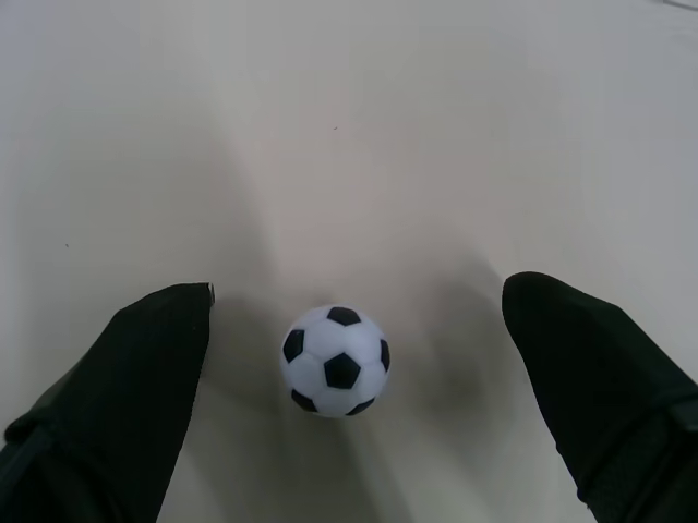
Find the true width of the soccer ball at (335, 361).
about 2.1 centimetres
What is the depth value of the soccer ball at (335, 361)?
about 7.9 centimetres
